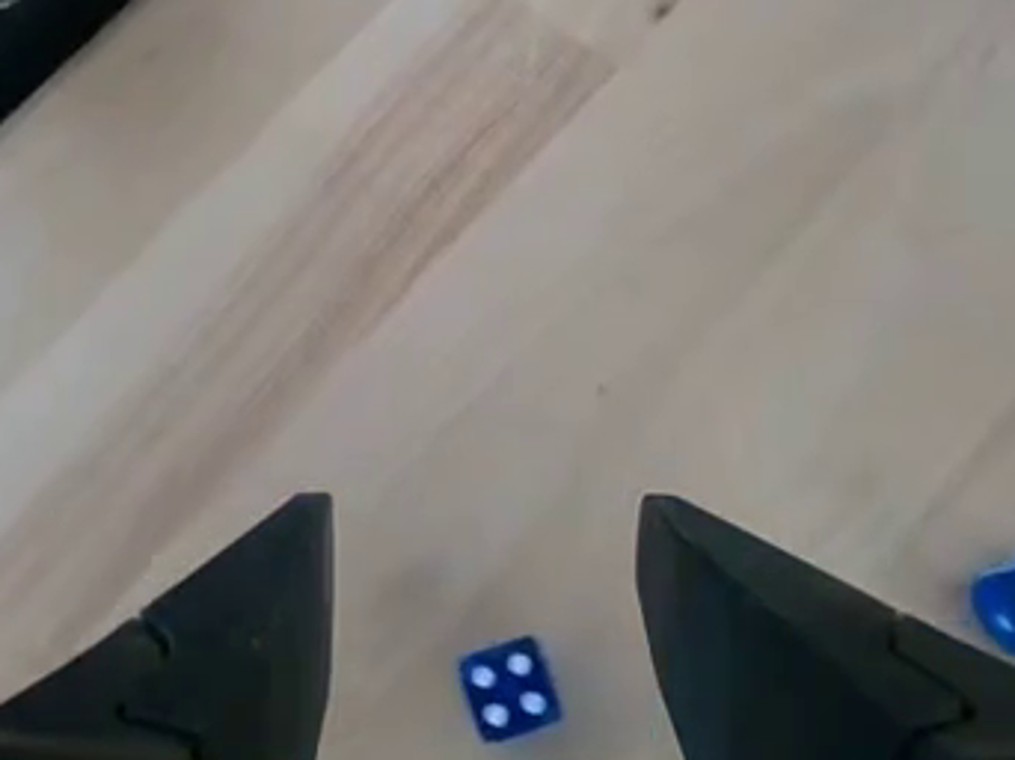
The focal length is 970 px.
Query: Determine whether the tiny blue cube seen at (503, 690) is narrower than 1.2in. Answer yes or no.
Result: Yes.
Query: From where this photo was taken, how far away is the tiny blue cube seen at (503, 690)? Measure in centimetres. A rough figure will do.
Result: 15cm.
